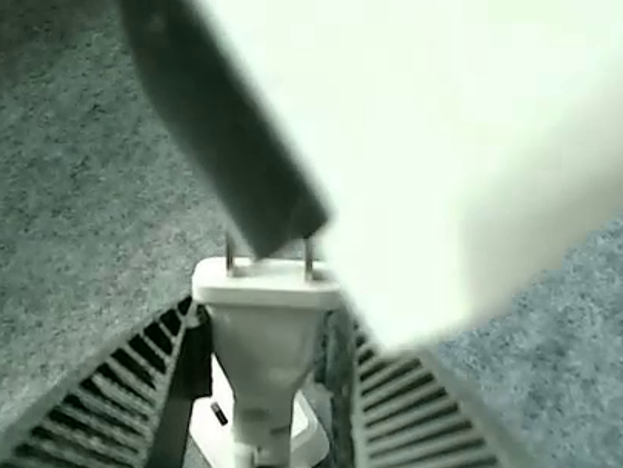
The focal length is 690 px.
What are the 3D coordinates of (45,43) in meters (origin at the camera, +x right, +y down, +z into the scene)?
(-0.136, -0.097, 0.343)

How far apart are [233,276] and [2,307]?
15.2 centimetres

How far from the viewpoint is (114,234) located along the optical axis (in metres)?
0.251

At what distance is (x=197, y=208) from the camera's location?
0.253 metres

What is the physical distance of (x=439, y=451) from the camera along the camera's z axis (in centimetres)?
8.8

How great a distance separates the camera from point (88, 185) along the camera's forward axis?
270 millimetres

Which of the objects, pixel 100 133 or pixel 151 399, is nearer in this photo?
pixel 151 399

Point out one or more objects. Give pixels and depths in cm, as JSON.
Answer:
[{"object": "two-prong plug", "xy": [266, 296], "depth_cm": 11.6}]

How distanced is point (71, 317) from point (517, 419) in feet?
0.463

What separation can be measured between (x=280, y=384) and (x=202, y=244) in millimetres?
124

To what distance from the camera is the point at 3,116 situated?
1.012ft

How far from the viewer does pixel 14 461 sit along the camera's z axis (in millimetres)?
81

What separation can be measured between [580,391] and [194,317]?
12.3cm

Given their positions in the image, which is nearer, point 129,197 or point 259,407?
point 259,407

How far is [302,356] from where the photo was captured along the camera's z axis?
0.122 metres

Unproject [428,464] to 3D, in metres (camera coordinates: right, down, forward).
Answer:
(0.014, 0.027, 0.086)

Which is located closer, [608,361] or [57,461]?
[57,461]

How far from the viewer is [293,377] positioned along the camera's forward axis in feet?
0.407
